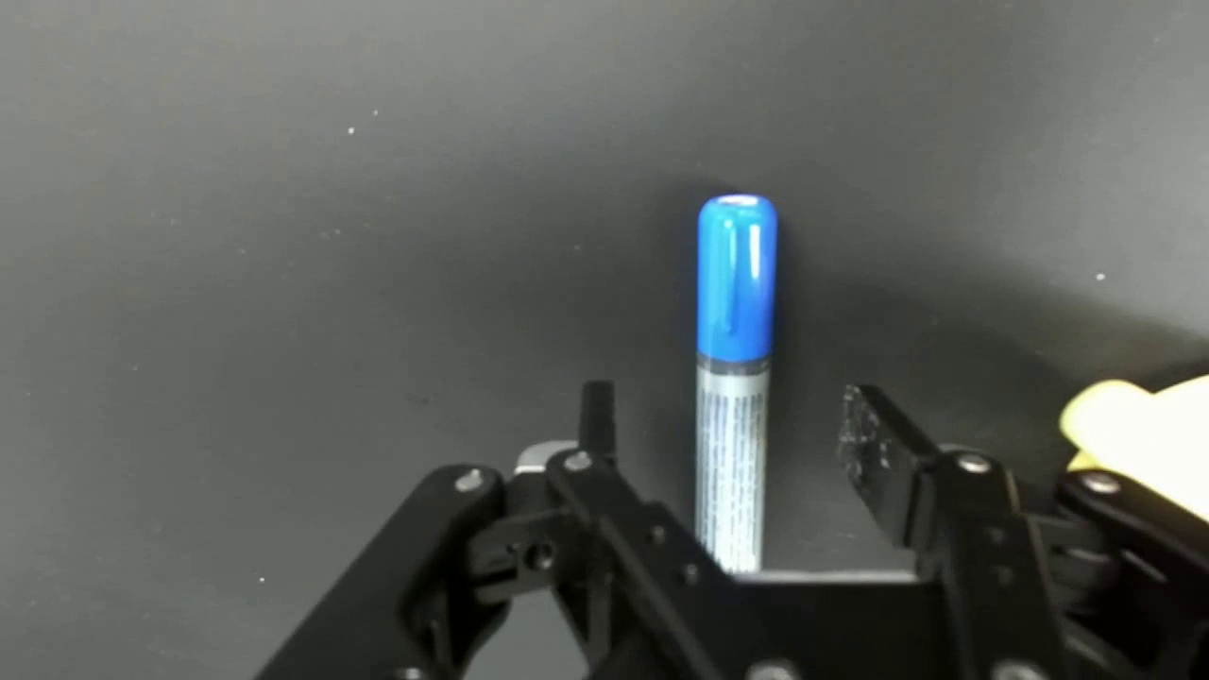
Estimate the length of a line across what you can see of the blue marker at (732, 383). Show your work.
True size ≈ 1.7 cm
Edges: (697, 383), (768, 383)
Apparent size = 768 - 697 = 71 px
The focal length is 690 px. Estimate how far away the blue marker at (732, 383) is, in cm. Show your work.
Distance = focal length × true size / apparent size = 690 × 1.7 / 71 = 16.5 cm
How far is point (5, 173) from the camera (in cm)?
17.3
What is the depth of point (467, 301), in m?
0.180
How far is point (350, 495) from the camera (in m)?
0.207
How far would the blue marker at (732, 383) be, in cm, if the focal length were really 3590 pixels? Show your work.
Distance = focal length × true size / apparent size = 3590 × 1.7 / 71 = 86.0 cm
